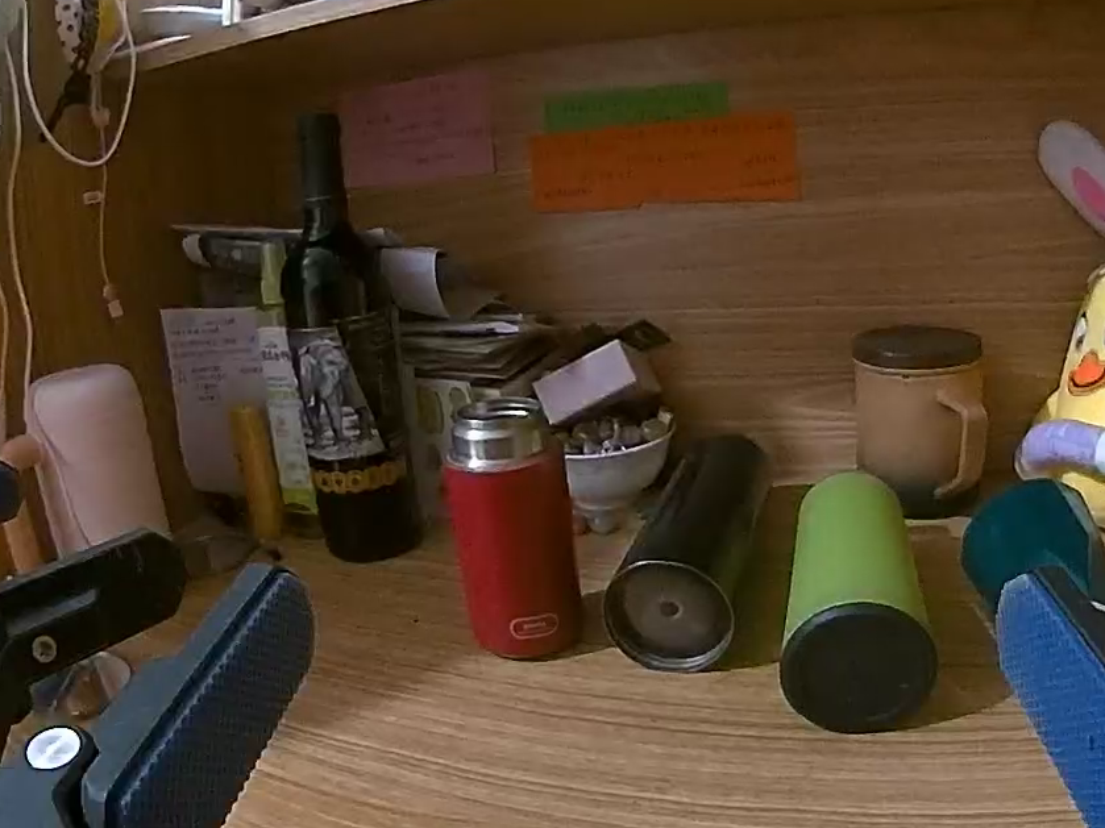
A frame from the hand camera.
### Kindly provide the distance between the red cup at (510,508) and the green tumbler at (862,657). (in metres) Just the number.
0.173

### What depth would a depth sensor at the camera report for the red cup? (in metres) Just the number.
0.374

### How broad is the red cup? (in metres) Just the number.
0.058

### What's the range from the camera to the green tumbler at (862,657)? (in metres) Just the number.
0.305

